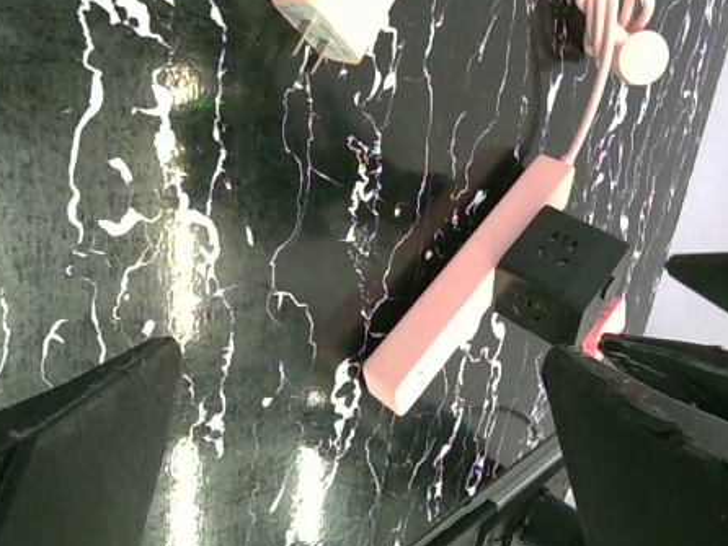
1. Scanning the image from right to left, would you reach the pink power strip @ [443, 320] before or after the gripper?
before
2. To crop away whatever lies beyond the black cube socket adapter, on the side opposite the pink power strip, which edge of the image would you trim, right or left?
right
3. If the gripper is at the image centre, which way, left or right, must it move in the image to reach the black cube socket adapter?
right
